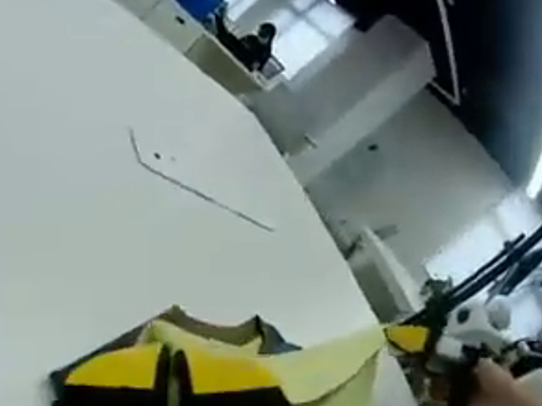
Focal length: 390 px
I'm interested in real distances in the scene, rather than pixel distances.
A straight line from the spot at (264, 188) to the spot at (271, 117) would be 2371 mm long.
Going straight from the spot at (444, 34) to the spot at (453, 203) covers 2001 mm.
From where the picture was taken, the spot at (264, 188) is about 736 mm away.
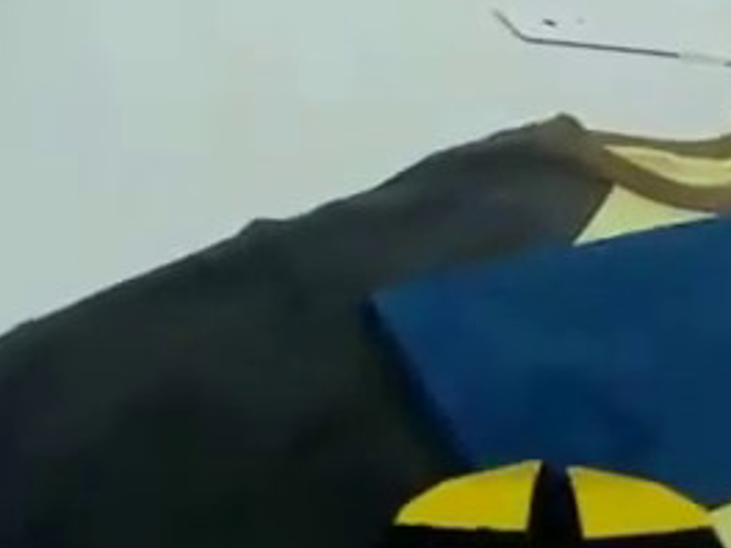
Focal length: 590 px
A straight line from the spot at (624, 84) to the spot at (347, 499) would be 284 mm long.
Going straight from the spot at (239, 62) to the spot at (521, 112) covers 145 mm.
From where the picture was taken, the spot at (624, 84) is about 302 mm away.
